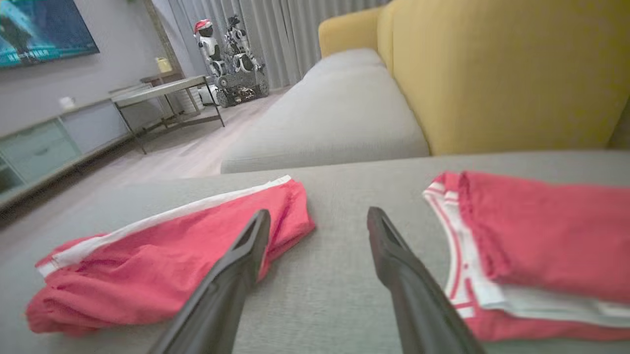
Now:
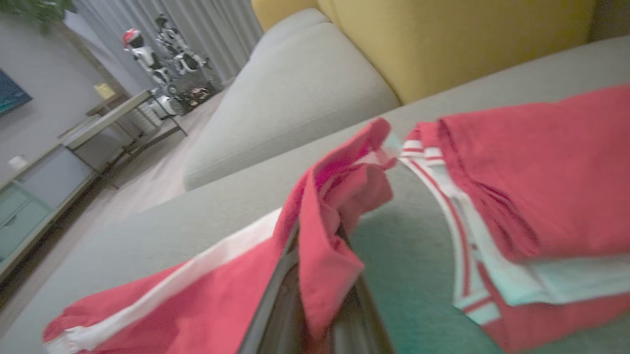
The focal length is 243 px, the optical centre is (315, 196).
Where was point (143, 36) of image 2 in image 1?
[214, 28]
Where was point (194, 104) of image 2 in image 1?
[238, 100]
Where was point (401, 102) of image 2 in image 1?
[431, 152]
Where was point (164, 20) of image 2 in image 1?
[236, 21]
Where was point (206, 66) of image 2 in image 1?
[260, 71]
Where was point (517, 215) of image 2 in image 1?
[502, 250]
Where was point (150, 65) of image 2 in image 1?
[211, 55]
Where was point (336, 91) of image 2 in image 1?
[378, 127]
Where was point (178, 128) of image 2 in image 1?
[218, 117]
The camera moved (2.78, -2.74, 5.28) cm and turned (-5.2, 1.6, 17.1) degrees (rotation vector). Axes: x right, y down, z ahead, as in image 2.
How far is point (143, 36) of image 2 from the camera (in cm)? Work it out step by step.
Same point in image 1: (214, 28)
Lens distortion: too large to triangulate
Estimated depth: about 298.4 cm
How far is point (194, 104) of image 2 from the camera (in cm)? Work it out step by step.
Same point in image 1: (238, 100)
Lens distortion: small
Without the rotation = (238, 100) rotated by (5.2, -1.6, -17.1) degrees = (198, 102)
Parallax in x = 198 - 194 = 4 px, too small to triangulate
Estimated depth: about 295.6 cm
